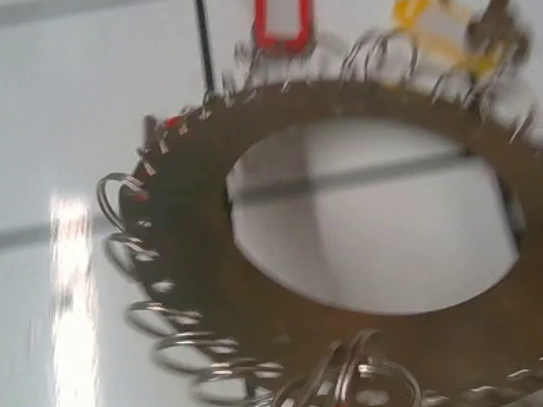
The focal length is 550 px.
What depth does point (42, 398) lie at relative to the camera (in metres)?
0.189

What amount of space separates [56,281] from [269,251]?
3.05 inches

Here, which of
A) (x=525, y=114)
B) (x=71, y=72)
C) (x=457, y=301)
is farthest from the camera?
(x=71, y=72)

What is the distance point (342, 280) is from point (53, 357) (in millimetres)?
104

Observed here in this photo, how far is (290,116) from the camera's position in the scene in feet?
0.683

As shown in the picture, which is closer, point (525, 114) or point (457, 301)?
point (457, 301)

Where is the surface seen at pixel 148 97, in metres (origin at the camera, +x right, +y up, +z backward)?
(-0.047, 0.041, -0.224)

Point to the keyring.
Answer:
[190,227]

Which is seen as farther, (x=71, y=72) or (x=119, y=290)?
(x=71, y=72)

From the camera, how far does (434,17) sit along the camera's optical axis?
8.69 inches

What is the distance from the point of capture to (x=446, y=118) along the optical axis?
0.203m

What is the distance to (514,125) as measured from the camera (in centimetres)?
19.9

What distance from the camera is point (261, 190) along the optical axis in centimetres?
20.4

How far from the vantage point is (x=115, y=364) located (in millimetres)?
190

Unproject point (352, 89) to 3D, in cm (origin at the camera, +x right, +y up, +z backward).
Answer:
(3.1, 4.3, -21.0)

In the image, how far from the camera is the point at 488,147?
0.646 ft

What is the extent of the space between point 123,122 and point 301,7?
0.085 meters

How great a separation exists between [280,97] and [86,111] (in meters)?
0.078

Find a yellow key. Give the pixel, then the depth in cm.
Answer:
(432, 18), 22.1 cm
